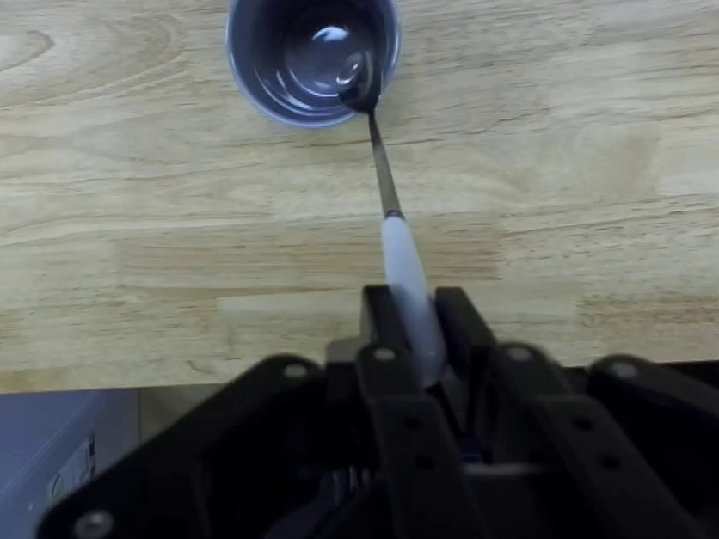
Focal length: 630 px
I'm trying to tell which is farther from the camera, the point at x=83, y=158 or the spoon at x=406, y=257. the point at x=83, y=158
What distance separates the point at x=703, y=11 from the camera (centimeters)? approx. 41.0 centimeters
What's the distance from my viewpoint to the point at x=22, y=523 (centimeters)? approx. 85.3 centimeters
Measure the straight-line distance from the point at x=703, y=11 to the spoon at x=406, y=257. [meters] approx. 0.346 meters
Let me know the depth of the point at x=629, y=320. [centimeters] approx. 47.0 centimeters
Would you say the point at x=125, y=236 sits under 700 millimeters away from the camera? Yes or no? yes
